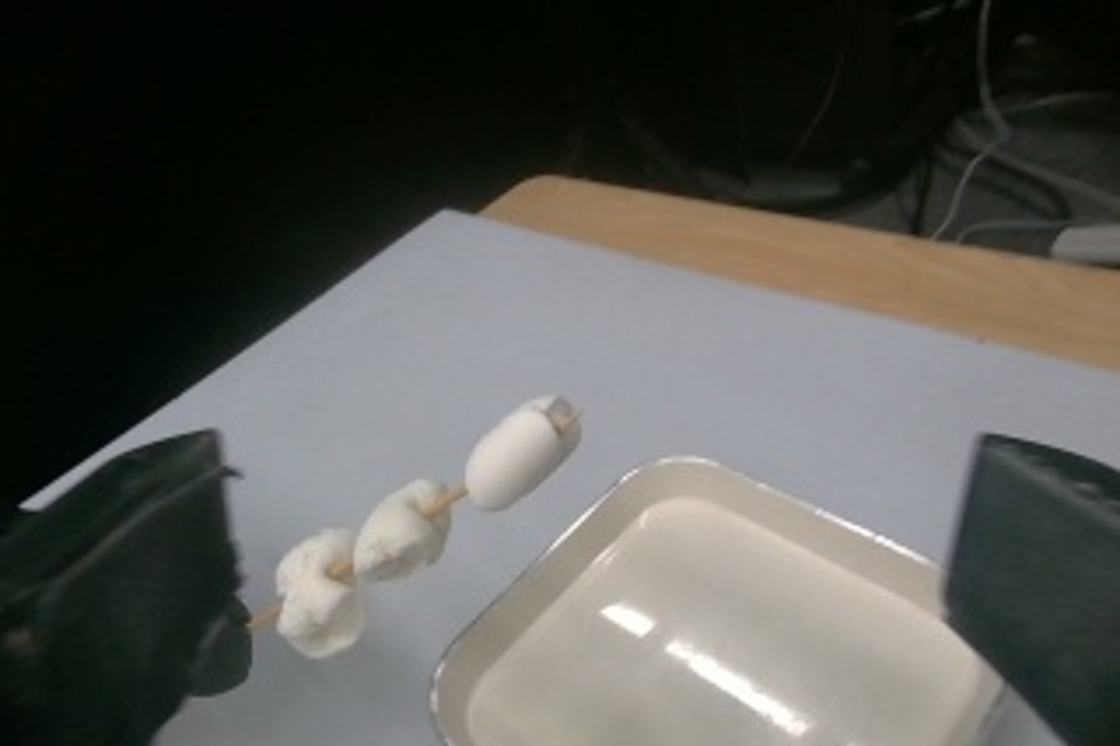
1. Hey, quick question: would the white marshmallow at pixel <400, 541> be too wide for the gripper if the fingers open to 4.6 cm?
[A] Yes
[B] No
B
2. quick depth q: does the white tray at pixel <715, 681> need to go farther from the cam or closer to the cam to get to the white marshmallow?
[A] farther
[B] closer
B
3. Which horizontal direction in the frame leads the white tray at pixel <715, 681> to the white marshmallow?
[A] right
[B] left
B
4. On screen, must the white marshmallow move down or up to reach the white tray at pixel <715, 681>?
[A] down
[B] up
A
